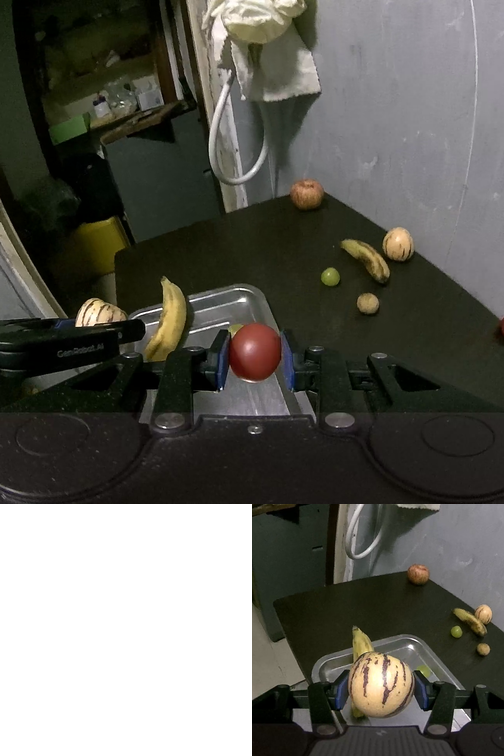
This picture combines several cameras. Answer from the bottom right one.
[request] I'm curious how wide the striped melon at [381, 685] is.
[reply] about 4.7 centimeters
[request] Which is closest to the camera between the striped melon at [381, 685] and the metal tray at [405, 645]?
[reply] the striped melon
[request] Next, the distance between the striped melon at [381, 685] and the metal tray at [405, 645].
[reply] about 23.8 centimeters
